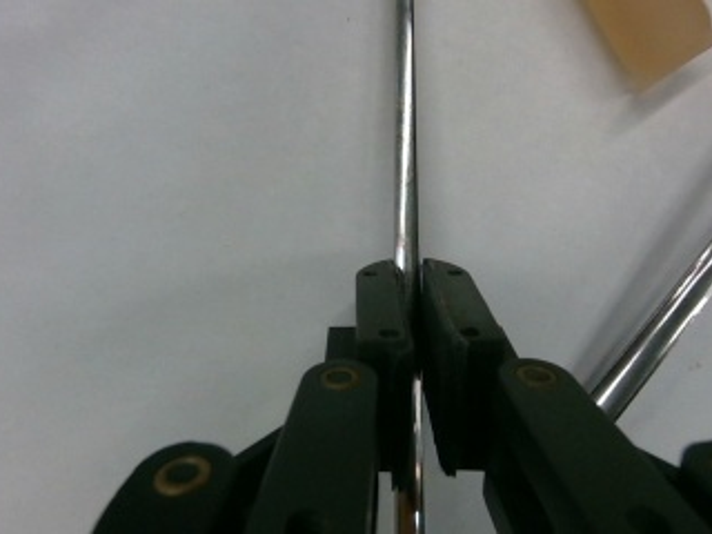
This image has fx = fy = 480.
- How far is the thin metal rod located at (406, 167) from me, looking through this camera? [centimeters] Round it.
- 11 centimeters.
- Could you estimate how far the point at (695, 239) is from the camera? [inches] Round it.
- 5 inches.
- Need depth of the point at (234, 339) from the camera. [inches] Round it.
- 5 inches.
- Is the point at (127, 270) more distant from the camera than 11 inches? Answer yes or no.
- No.
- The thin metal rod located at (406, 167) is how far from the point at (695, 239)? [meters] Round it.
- 0.07 meters.
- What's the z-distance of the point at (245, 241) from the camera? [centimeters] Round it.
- 12 centimeters.
